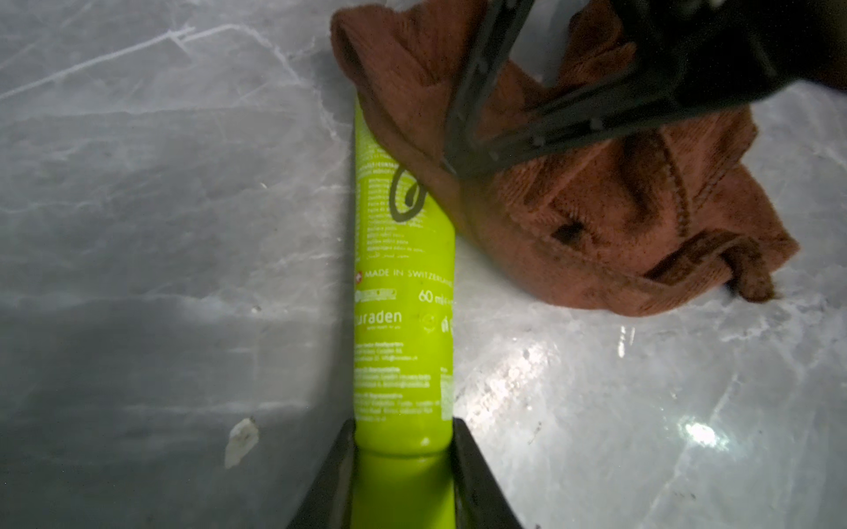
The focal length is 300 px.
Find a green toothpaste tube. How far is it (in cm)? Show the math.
Location: (404, 228)
Edge pixels: (354, 315), (451, 315)
Span in pixels = 451 - 354 = 97 px
Real span ≈ 3.1 cm
Distance = focal length · real span / span in pixels = 300 · 3.1 / 97 = 9.6 cm
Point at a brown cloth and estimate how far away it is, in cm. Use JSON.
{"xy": [619, 225], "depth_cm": 11.7}
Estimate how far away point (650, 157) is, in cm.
11.2
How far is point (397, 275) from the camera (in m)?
0.09
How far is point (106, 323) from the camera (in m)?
0.09
